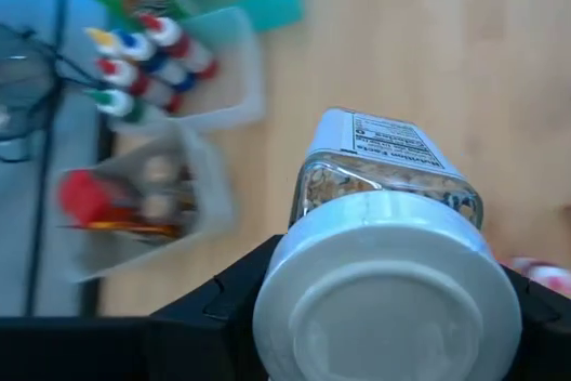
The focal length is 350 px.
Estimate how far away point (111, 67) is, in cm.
39.2
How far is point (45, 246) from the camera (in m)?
1.540
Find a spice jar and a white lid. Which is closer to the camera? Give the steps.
Spice jar: at (371, 153), depth ≈ 8.6 cm
White lid: at (388, 305), depth ≈ 5.9 cm
Comparison: 5.9 < 8.6
Closer: white lid
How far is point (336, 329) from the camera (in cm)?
6.1
